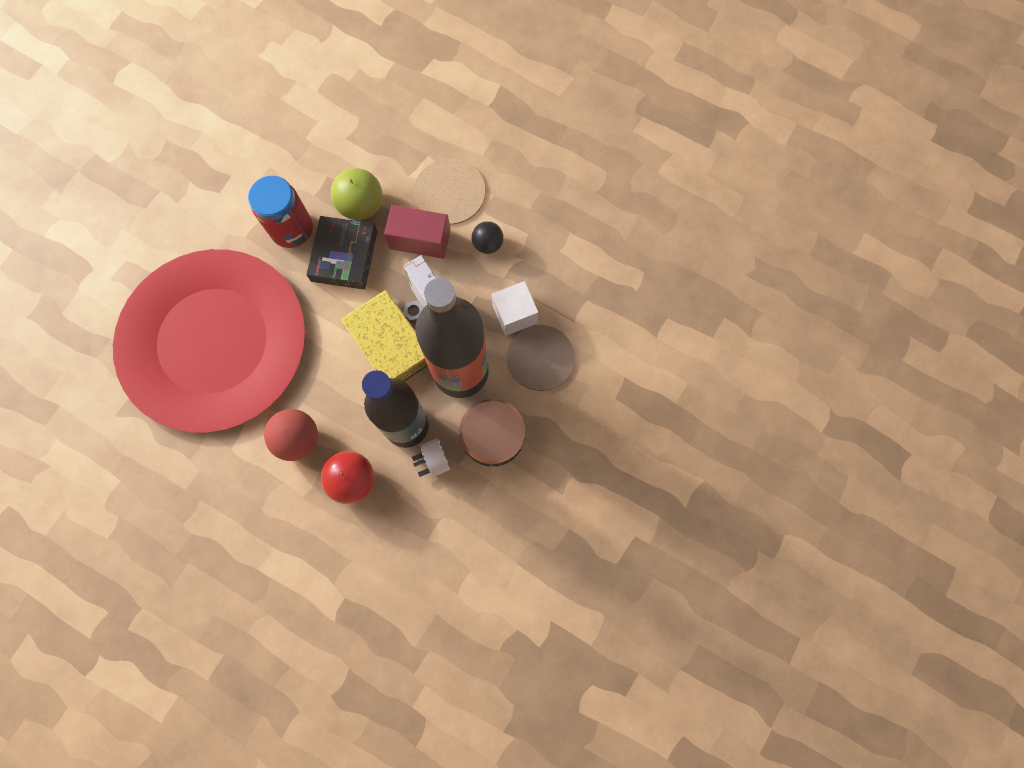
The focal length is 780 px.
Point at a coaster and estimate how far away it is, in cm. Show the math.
Location: (540, 357)
Edges: (507, 358), (574, 358)
Span in pixels = 574 - 507 = 67 px
True span ≈ 9.0 cm
Depth = focal length × true span / span in pixels = 780 × 9.0 / 67 = 104.8 cm
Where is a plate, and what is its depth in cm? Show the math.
Location: (208, 340)
Edges: (139, 409), (277, 271)
Span in pixels = √((277 - 139)² + (409 - 271)²) = 195 px
True span ≈ 25.7 cm
Depth = focal length × true span / span in pixels = 780 × 25.7 / 195 = 102.8 cm
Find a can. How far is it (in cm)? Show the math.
Location: (492, 432)
Edges: (492, 399), (492, 466)
Span in pixels = 466 - 399 = 67 px
True span ≈ 8.6 cm
Depth = focal length × true span / span in pixels = 780 × 8.6 / 67 = 100.1 cm
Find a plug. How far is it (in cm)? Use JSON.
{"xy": [432, 458], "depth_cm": 98.8}
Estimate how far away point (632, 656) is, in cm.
97.1
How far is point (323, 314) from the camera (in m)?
1.079
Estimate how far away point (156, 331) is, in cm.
106.9
